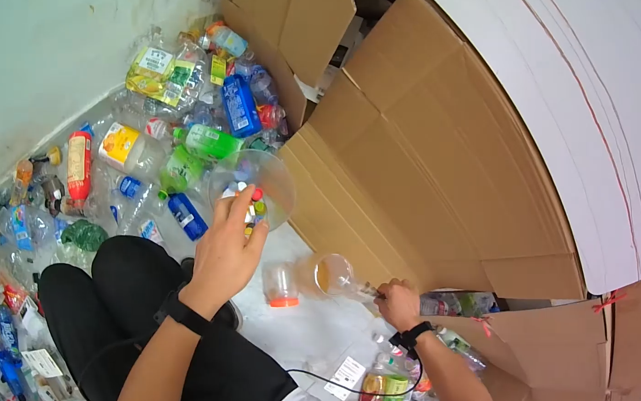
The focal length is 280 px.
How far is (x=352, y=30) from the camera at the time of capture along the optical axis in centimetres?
60.2

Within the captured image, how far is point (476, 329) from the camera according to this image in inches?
35.99

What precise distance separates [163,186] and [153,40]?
456mm

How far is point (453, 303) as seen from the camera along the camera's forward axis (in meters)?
1.043

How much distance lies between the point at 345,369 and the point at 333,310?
23.5 centimetres

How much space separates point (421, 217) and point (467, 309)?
666 mm

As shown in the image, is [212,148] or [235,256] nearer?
[235,256]

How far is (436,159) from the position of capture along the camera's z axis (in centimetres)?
53.7

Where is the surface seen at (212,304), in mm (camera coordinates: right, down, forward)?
(-126, 119, 293)

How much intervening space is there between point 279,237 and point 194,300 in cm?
65.3

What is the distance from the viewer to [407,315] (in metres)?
0.500

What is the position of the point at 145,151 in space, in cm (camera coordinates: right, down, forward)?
(-52.4, -14.5, 71.5)

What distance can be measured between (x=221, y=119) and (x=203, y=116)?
2.77 inches

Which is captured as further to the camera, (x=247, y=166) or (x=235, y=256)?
(x=247, y=166)

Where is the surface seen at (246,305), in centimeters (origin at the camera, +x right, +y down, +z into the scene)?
(-23.0, 31.9, 80.0)

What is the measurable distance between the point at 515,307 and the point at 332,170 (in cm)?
69.3

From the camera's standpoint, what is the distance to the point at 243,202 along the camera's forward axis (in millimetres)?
355

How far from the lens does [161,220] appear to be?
77.7 cm

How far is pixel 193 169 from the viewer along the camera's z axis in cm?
77.7

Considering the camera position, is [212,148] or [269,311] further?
[269,311]

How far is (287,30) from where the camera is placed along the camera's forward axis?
1.767ft
